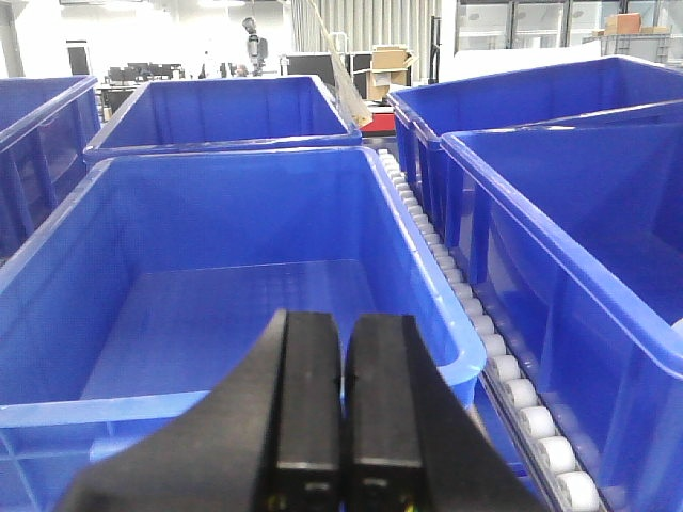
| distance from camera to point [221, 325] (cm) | 57.8 |
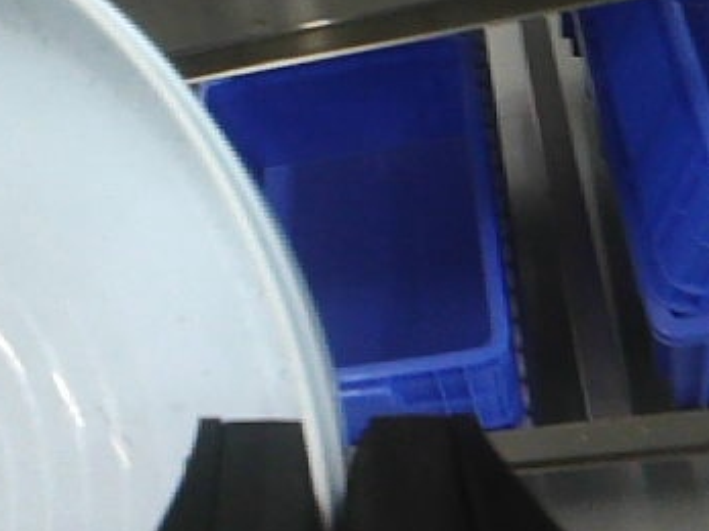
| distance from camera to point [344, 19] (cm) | 64.1 |
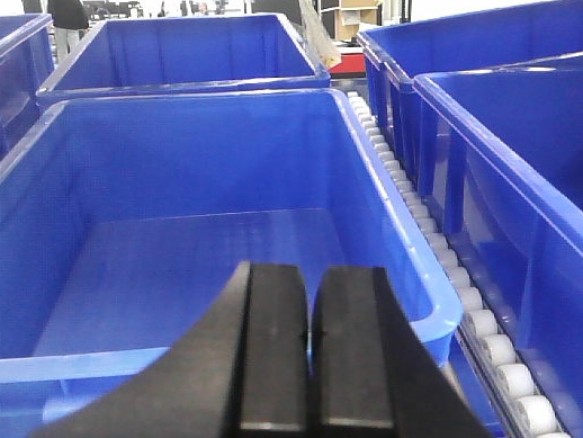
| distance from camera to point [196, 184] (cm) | 66.9 |
